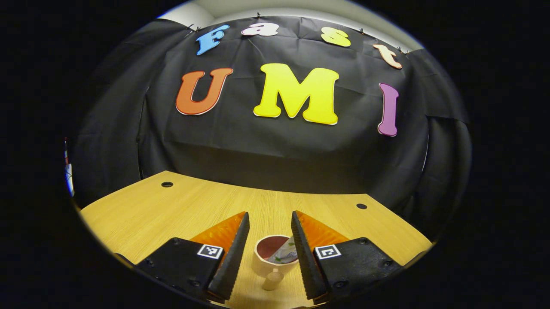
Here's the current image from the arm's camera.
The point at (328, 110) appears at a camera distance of 532 millimeters.
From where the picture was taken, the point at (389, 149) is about 553 millimeters away.
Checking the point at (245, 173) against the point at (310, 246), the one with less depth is the point at (310, 246).
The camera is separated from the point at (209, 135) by 563 millimeters.
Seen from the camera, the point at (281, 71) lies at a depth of 505 millimeters.
